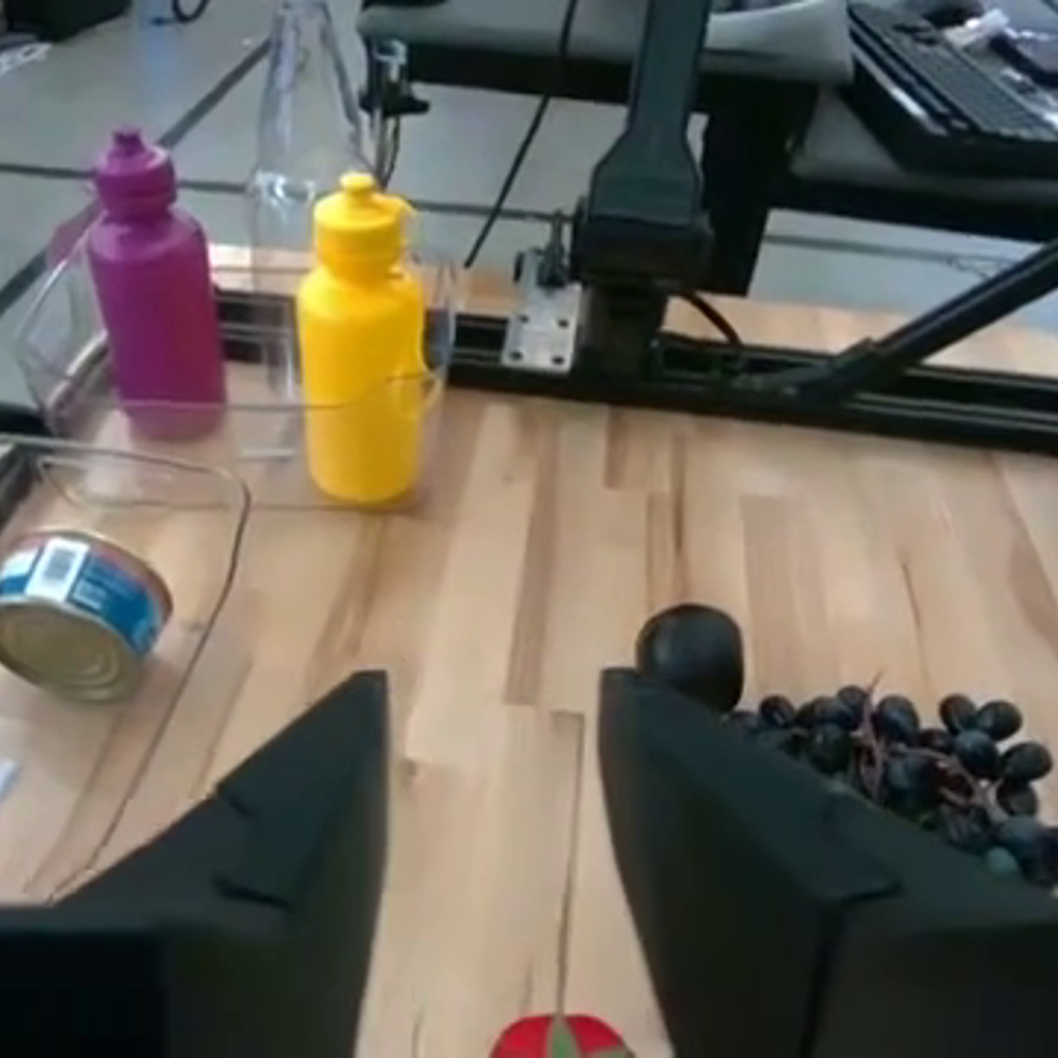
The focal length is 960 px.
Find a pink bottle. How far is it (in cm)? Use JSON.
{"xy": [148, 245], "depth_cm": 56.4}
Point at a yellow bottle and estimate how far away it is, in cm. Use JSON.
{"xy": [362, 295], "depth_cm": 51.2}
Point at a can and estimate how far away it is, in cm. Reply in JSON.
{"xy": [74, 612], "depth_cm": 43.0}
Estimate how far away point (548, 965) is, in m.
0.391
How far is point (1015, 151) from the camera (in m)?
0.822
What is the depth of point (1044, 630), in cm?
53.0
